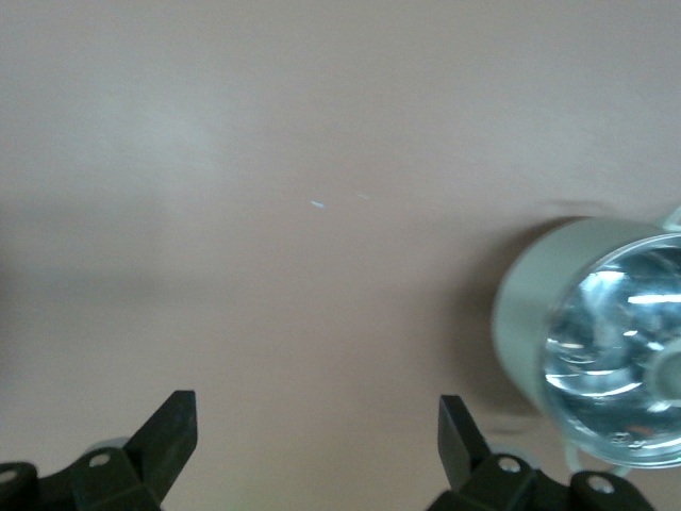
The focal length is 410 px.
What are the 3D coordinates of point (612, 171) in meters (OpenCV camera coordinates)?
(0.325, -0.107, 0.494)

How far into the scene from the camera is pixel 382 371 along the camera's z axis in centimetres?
54.0

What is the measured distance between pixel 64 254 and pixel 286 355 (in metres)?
0.31

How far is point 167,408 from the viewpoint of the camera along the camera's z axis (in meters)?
0.13

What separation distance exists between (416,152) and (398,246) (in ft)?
0.37

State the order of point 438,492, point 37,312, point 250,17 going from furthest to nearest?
point 438,492, point 37,312, point 250,17

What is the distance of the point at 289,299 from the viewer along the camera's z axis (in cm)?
52.2

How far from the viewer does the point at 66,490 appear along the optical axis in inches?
3.91

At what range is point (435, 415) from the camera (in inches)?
21.73

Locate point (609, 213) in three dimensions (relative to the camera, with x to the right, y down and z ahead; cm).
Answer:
(32.6, -5.7, 50.3)

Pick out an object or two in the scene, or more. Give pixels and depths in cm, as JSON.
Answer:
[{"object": "pot", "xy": [607, 341], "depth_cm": 48.6}]

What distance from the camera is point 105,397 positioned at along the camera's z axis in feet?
1.80

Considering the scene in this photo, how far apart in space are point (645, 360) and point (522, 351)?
170 mm

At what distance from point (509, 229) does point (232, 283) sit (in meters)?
0.35

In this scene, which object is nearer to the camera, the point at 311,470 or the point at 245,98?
the point at 245,98

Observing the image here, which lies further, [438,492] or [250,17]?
[438,492]

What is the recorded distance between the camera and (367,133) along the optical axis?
1.591 ft

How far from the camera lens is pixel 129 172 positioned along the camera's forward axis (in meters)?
0.49
